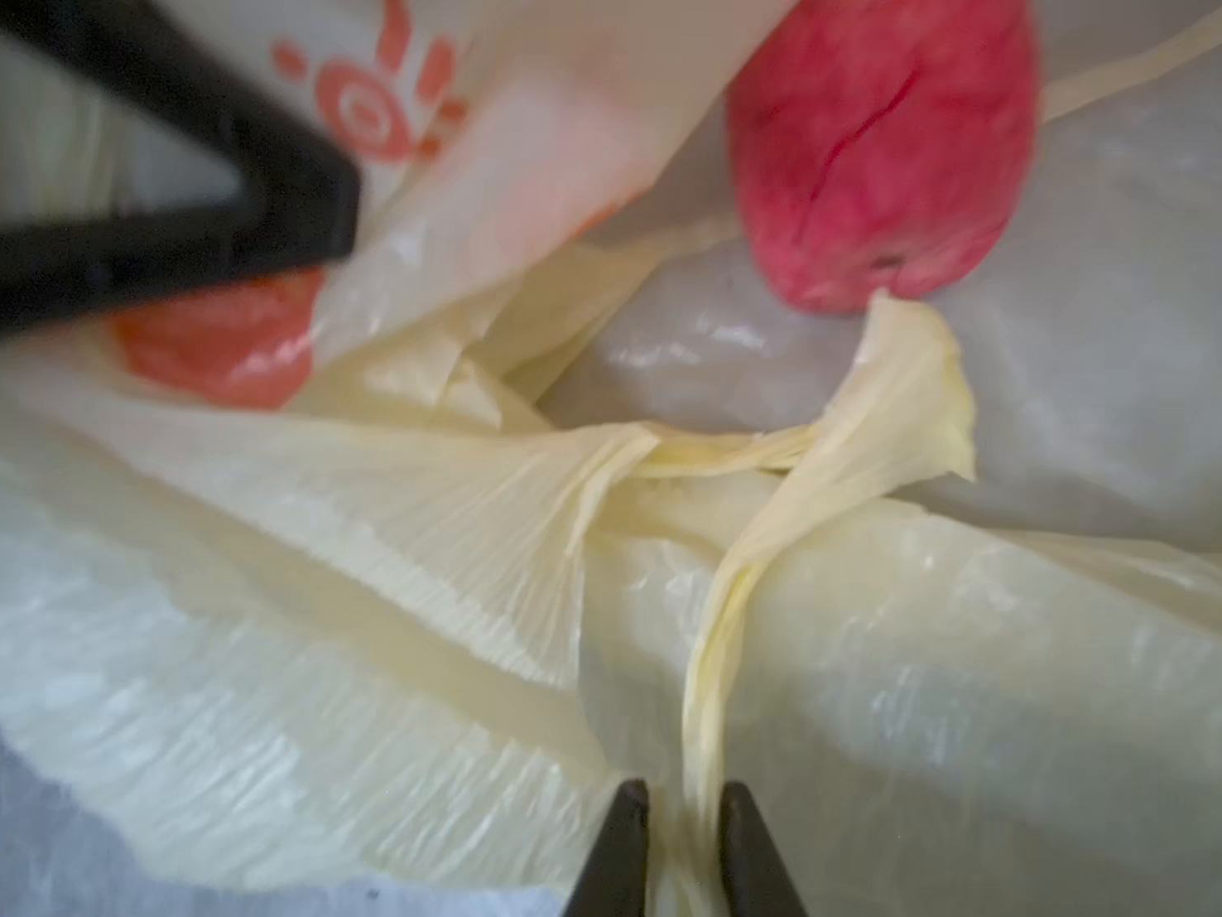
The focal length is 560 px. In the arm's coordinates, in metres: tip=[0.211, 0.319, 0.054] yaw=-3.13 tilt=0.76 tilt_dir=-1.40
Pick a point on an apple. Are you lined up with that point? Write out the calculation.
Apple: at (883, 147)
Going straight down, the gripper lands at: (680, 814)
Offset right in the picture ≈ 0.041 m
Offset up in the picture ≈ 0.115 m
Picture right, in the arm's axes = (cos(yaw), sin(yaw)) = (cos(-3.13), sin(-3.13)) = (-1.000, -0.012)
Picture up, in the arm's axes = (-sin(yaw), cos(yaw)) = (0.012, -1.000)
Move = offset right × picture right + offset up × picture up = 0.041 × (-1.000, -0.012) + 0.115 × (0.012, -1.000) = (-0.040, -0.115) m
Goal = tip + move = (0.211, 0.319) + (-0.040, -0.115) = (0.171, 0.204) m
Length of the move = √((-0.040)² + (-0.115)²) = 0.122 m
Lined up (within 0.02 m)? 0.122 ≥ 0.02, so no
